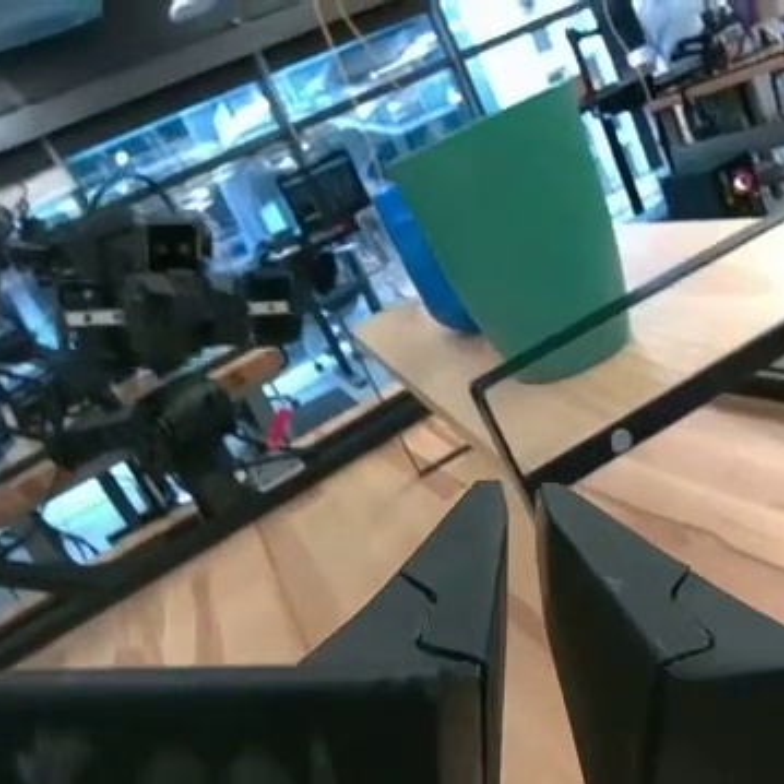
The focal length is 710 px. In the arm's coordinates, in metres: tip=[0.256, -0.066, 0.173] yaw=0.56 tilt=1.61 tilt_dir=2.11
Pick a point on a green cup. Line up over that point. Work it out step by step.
Green cup: pixel (499, 186)
Where the gripper would land: below the picture
Gap right in the picture ≈ 0.017 m
Gap up in the picture ≈ 0.159 m
Picture right, in the arm's axes = (cos(yaw), sin(yaw)) = (cos(0.56), sin(0.56)) = (0.847, 0.531)
Picture up, in the arm's axes = (-sin(yaw), cos(yaw)) = (-0.531, 0.847)
Move = gap right * picture right + gap up * picture up = 0.017 * (0.847, 0.531) + 0.159 * (-0.531, 0.847) = (-0.070, 0.144) m
New position = tip + move = (0.256, -0.066) + (-0.070, 0.144) = (0.186, 0.078) m
Length of the move = sqrt((-0.070)^2 + 0.144^2) = 0.160 m
Lined up before the move (within 0.02 m)? 0.160 >= 0.02, so no
